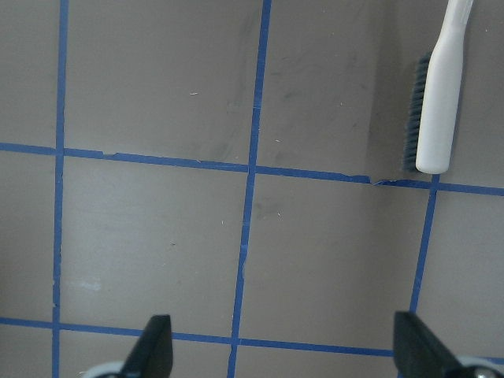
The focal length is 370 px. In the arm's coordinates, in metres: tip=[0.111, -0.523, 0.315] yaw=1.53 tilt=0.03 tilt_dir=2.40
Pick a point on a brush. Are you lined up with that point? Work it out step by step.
Brush: pixel (436, 90)
Going straight down, the gripper lands at: (260, 214)
Error right in the image ≈ 0.195 m
Error up in the image ≈ 0.143 m
Image right, in the arm's axes = (cos(yaw), sin(yaw)) = (cos(1.53), sin(1.53)) = (0.041, 0.999)
Image up, in the arm's axes = (-sin(yaw), cos(yaw)) = (-0.999, 0.041)
Move = error right × image right + error up × image up = 0.195 × (0.041, 0.999) + 0.143 × (-0.999, 0.041) = (-0.135, 0.201) m
New position = tip + move = (0.111, -0.523) + (-0.135, 0.201) = (-0.024, -0.322) m
Length of the move = √((-0.135)² + 0.201²) = 0.242 m
Lined up (within 0.02 m)? 0.242 ≥ 0.02, so no
